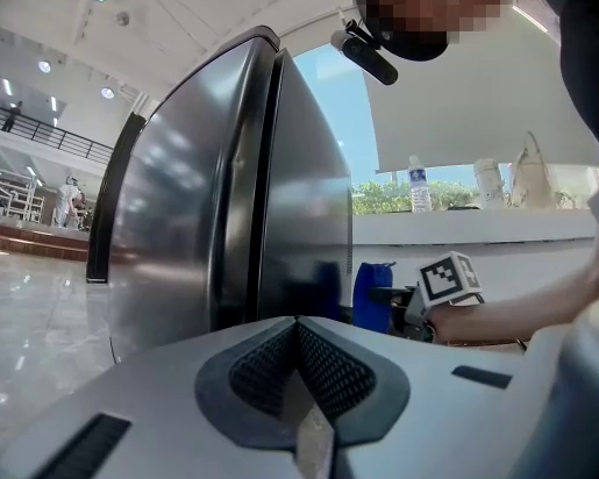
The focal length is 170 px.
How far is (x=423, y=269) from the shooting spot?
0.23 metres

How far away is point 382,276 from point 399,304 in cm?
7.6

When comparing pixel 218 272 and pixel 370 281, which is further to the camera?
pixel 370 281

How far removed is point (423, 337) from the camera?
22.2 centimetres

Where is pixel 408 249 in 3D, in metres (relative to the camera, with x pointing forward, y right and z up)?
(0.544, 0.373, -0.036)

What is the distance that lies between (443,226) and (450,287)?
382 millimetres

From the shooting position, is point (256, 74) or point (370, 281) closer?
point (256, 74)

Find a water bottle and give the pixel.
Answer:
(416,186)

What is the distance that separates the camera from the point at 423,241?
0.50 m

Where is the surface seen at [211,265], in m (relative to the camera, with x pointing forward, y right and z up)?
(0.104, -0.056, -0.017)

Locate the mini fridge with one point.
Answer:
(228, 193)

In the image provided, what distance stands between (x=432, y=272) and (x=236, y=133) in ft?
0.95

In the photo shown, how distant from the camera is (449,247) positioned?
1.549 feet

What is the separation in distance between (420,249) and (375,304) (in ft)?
1.13

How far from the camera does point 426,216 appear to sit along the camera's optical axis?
1.607ft

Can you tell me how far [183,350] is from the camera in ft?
0.24

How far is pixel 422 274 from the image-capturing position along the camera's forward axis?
0.23 m

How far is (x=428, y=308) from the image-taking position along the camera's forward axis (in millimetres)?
209
